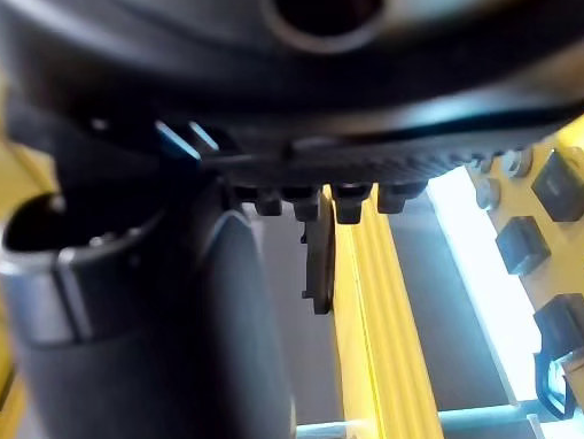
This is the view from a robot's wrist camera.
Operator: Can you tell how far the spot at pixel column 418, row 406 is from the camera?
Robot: That's 25.4 centimeters.
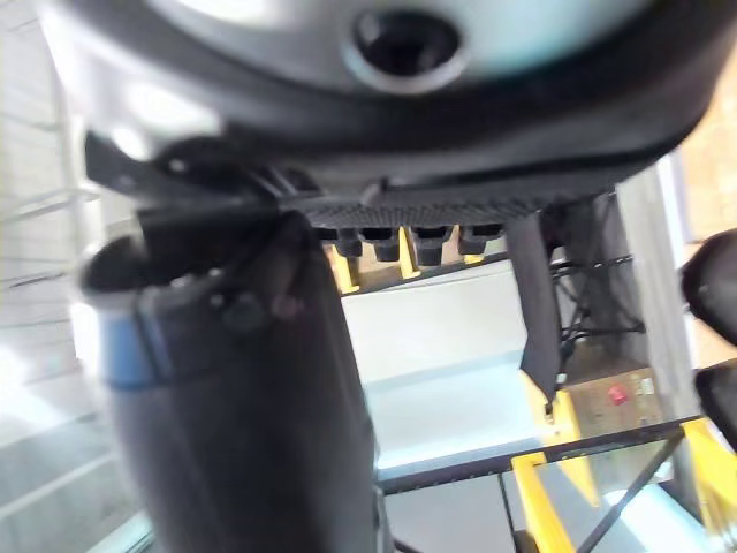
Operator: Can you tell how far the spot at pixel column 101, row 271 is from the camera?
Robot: That's 5.1 centimeters.
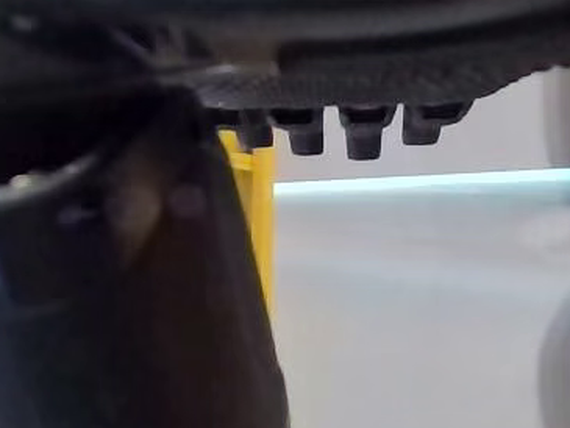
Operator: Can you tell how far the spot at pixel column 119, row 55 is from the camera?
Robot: That's 4.9 centimeters.
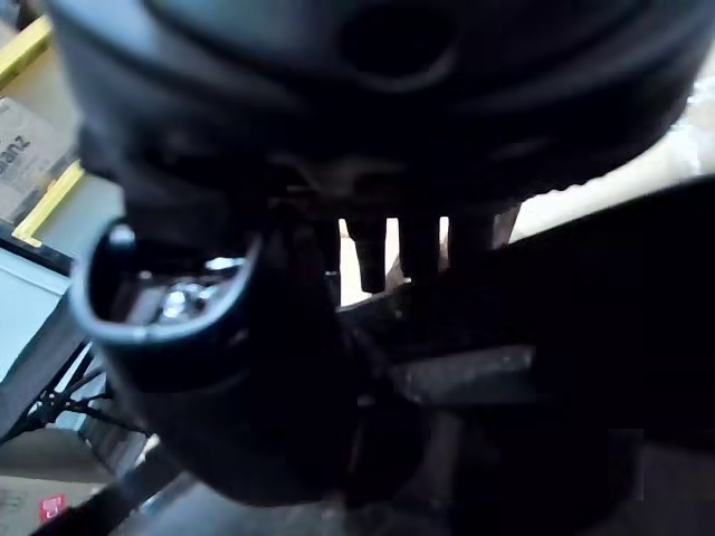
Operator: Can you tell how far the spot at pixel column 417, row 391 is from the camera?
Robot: That's 11.5 centimeters.
